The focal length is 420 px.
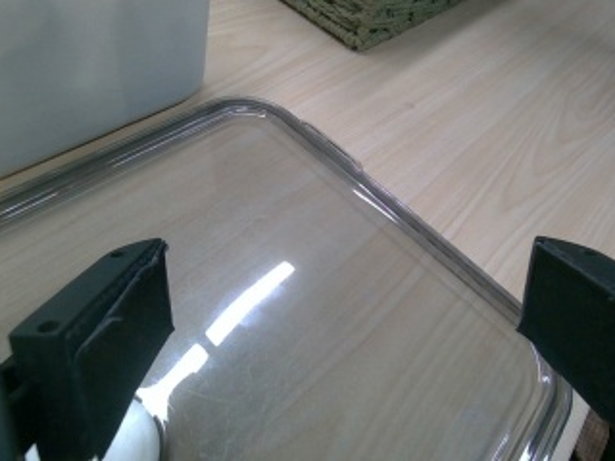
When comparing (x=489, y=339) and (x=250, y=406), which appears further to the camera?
(x=489, y=339)

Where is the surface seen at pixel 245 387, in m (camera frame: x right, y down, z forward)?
(-0.021, 0.052, 0.139)

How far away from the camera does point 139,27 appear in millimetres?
158

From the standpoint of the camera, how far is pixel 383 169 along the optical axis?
0.699ft

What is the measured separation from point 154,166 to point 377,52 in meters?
0.170

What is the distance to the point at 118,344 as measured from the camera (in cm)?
7.1

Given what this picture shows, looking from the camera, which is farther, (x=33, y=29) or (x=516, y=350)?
(x=516, y=350)

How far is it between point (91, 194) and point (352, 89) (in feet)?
0.506

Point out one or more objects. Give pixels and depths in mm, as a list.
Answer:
- lid (437, 239): 190 mm

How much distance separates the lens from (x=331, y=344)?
153 mm

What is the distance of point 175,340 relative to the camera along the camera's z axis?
144 mm

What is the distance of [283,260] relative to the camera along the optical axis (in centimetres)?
17.0

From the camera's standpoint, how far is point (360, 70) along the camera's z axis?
25.9 cm

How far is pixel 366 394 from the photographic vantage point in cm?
14.6

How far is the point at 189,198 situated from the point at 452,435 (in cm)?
13.5

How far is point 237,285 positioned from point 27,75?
0.102m

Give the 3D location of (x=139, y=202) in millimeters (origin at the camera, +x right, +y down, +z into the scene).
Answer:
(-69, -11, 172)

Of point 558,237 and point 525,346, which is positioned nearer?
point 525,346
